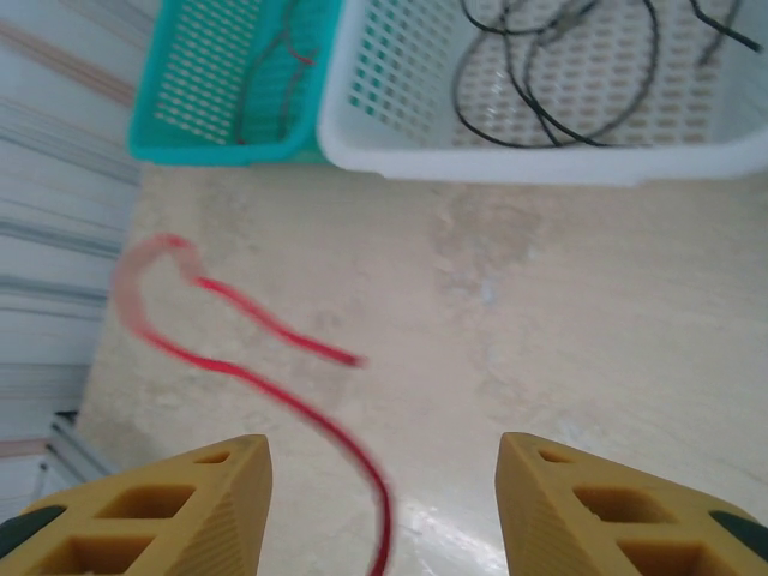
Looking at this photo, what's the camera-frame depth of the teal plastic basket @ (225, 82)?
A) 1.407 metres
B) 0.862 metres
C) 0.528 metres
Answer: C
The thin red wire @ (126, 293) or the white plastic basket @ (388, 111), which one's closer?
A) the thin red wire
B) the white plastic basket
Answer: B
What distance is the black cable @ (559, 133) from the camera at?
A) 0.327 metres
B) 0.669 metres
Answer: A
